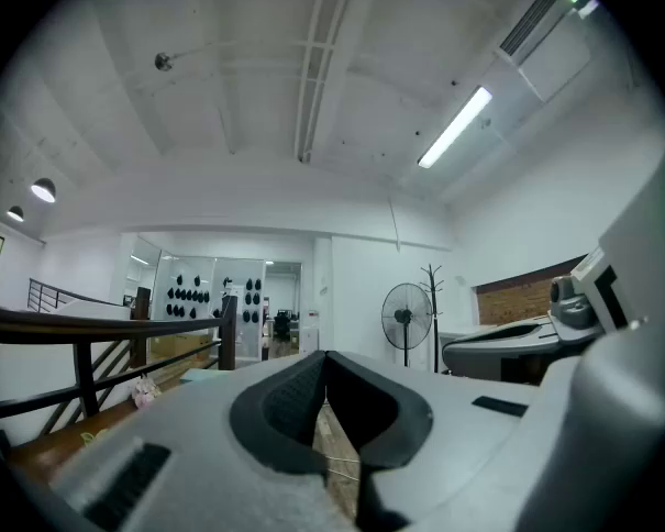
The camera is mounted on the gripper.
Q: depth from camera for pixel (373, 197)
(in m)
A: 2.524 m.
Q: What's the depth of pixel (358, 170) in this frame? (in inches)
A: 100.6 in.
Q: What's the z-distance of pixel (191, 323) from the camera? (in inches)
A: 34.2 in.
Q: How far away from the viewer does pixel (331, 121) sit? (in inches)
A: 69.8 in.
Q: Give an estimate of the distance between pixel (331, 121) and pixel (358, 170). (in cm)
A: 95.2 cm.
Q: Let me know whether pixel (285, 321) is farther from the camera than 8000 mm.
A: Nope.
